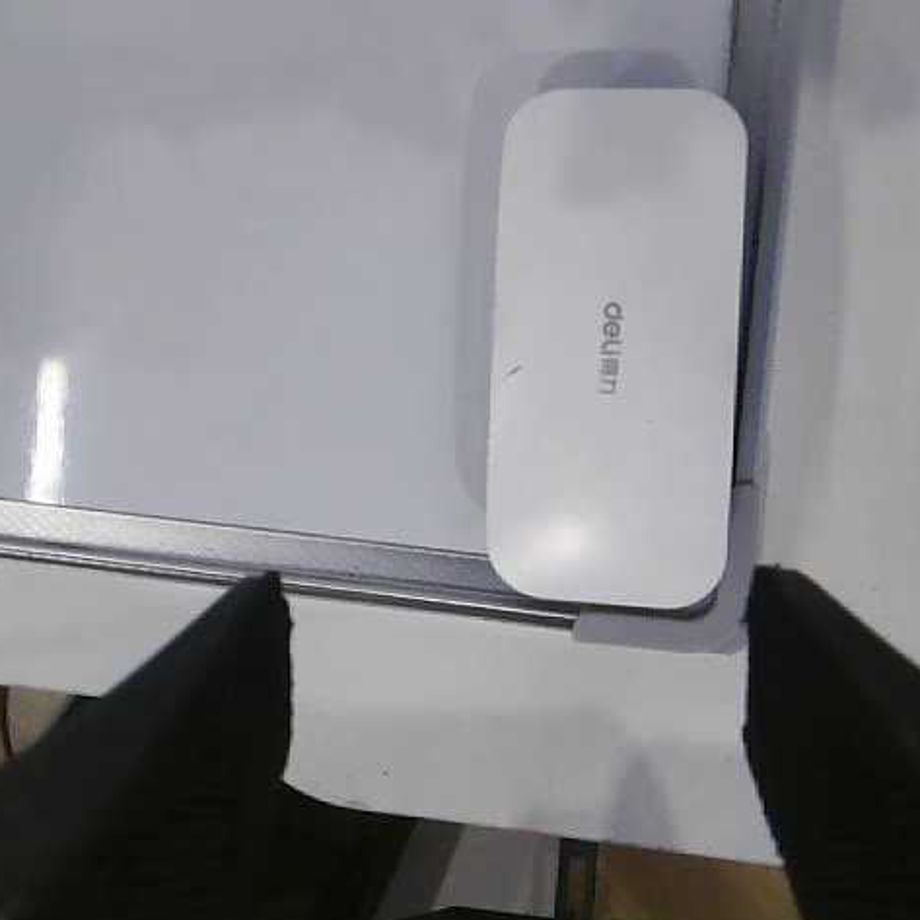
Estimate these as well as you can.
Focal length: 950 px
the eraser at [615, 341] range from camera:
0.242 meters
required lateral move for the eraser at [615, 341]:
right
